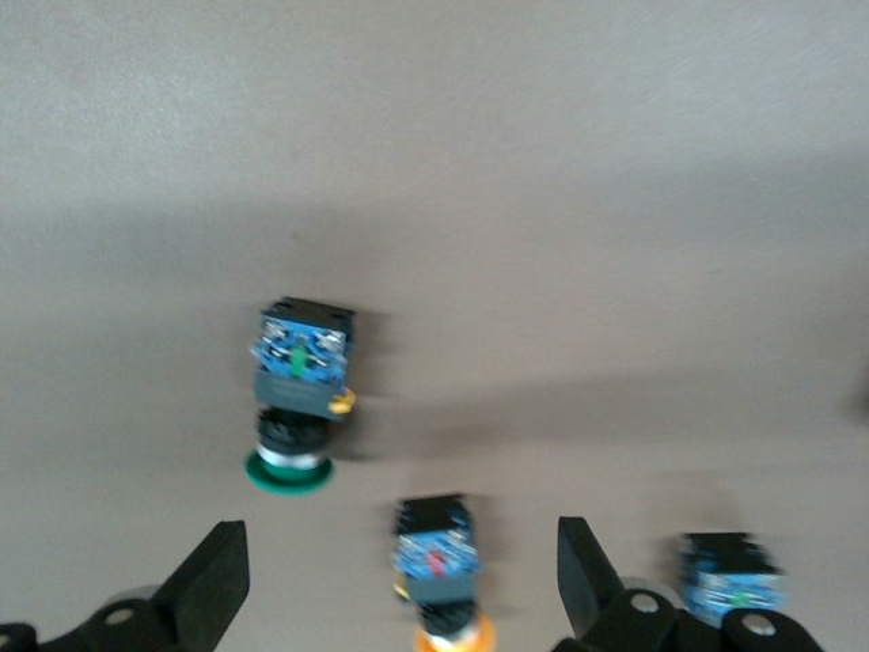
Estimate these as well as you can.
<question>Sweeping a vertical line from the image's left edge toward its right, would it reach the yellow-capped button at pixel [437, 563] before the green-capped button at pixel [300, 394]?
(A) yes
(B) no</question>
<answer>B</answer>
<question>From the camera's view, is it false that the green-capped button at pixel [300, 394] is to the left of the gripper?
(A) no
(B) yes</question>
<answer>A</answer>
